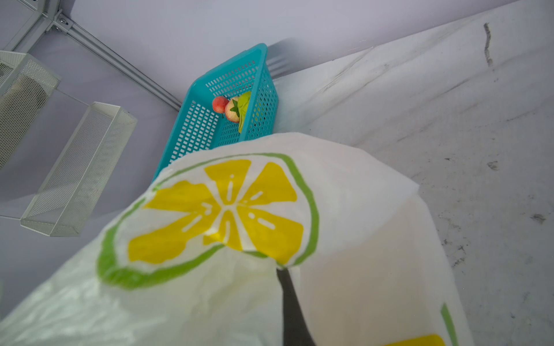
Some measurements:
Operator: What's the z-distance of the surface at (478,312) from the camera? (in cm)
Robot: Approximately 17.9 cm.
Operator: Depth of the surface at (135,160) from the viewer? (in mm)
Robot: Approximately 680 mm.
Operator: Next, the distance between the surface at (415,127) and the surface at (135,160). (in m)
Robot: Approximately 0.796 m.
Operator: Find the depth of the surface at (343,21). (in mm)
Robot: Approximately 353 mm.
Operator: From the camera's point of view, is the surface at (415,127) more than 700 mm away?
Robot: No.
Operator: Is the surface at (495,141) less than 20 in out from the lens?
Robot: Yes.
